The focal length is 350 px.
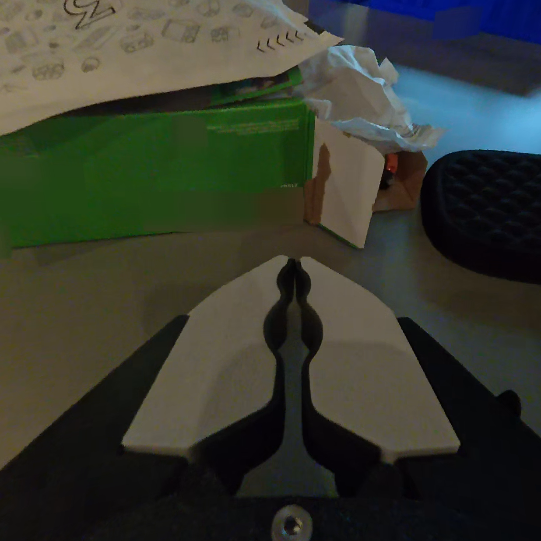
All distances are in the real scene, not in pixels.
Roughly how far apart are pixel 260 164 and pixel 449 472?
0.20 meters

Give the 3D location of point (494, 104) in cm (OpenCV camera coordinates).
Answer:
(23.8, -17.4, 35.9)

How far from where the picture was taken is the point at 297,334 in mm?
211

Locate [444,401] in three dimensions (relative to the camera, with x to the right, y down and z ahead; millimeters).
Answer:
(36, 27, 69)

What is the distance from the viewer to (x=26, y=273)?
0.823ft

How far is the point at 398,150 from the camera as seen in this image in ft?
0.91

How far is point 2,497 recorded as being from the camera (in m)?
0.16

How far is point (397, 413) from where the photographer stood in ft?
0.22

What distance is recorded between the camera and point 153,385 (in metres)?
0.08

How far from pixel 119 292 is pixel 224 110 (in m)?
0.13

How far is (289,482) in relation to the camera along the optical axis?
6.43 inches

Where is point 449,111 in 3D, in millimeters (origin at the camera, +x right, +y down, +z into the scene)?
(186, -162, 354)

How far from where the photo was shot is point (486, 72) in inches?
15.80

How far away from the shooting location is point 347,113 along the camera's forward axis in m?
0.28
